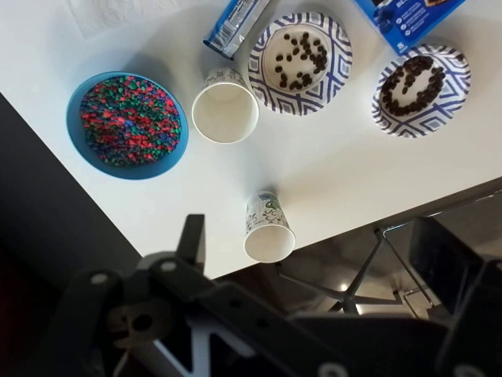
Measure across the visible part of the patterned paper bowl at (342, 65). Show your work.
Real size ≈ 14.9 cm
Opposite edges: (248, 63), (351, 63)
Size in the image = 351 - 248 = 103 px
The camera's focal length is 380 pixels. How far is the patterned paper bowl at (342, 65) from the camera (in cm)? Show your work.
Distance from the camera = focal length × real size / size in the image = 380 × 14.9 / 103 = 55.0 cm
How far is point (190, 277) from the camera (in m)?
0.110
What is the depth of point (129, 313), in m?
0.111
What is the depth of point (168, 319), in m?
0.115
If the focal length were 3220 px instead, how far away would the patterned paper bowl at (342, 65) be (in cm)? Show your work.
Distance from the camera = focal length × real size / size in the image = 3220 × 14.9 / 103 = 465.8 cm
